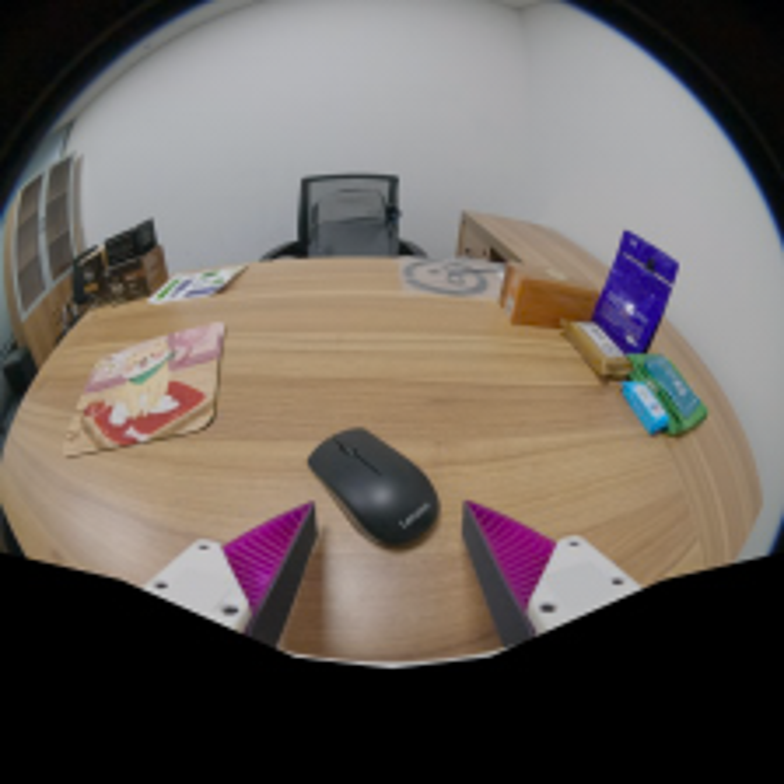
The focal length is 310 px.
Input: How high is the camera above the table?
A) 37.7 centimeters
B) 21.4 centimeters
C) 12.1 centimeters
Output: B
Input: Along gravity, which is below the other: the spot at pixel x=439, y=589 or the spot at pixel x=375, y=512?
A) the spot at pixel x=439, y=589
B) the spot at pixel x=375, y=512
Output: A
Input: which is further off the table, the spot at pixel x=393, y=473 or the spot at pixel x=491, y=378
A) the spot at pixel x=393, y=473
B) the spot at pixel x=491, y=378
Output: A
